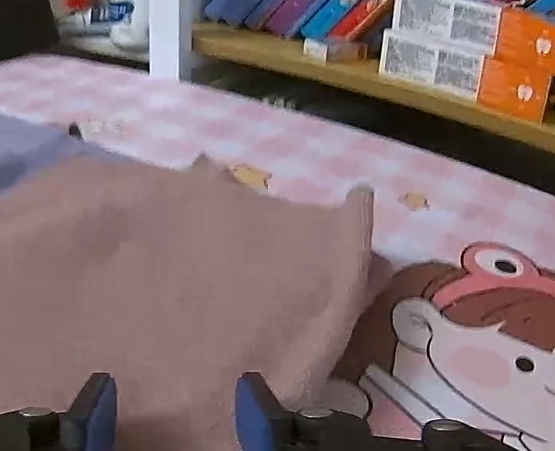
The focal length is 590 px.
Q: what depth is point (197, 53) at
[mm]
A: 573 mm
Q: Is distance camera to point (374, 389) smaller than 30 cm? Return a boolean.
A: True
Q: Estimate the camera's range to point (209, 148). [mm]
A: 422 mm
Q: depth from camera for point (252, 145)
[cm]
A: 43.2 cm
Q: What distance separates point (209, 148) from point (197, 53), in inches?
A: 7.6 in
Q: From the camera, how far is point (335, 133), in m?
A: 0.469 m
